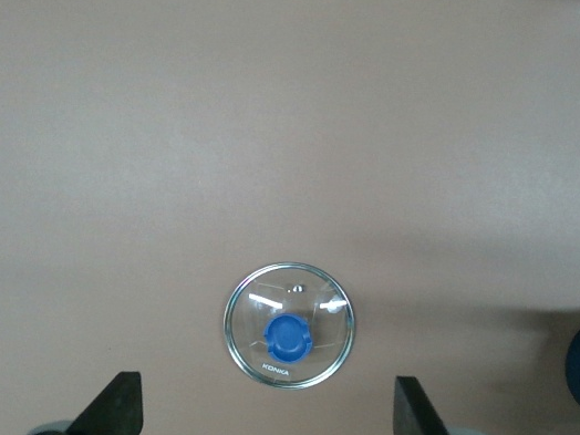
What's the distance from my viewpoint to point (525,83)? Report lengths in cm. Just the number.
54.9
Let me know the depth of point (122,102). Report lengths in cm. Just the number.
56.1
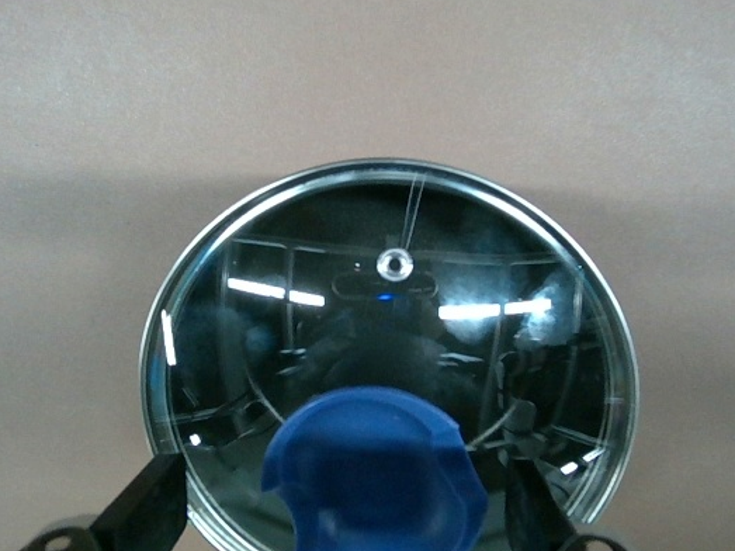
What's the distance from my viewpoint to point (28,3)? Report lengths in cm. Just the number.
25.0
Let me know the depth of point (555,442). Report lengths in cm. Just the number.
18.7
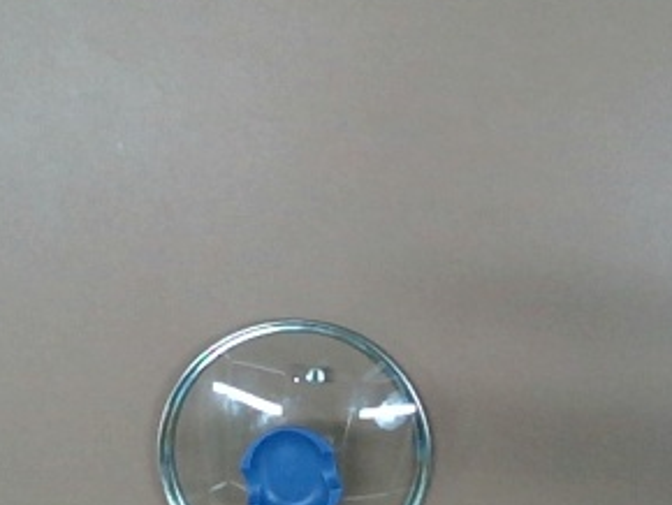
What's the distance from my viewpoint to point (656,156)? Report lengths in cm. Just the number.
56.2
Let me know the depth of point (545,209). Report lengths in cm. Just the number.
56.3
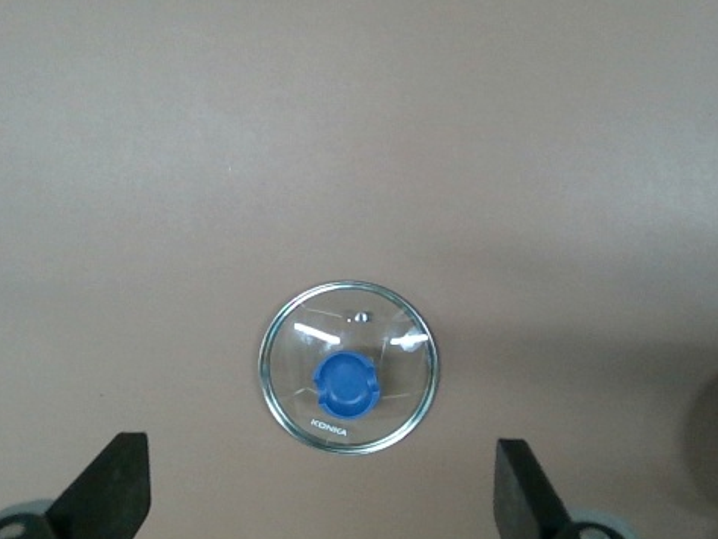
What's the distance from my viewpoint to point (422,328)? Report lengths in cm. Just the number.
57.0
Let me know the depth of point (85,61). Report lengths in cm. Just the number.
54.3
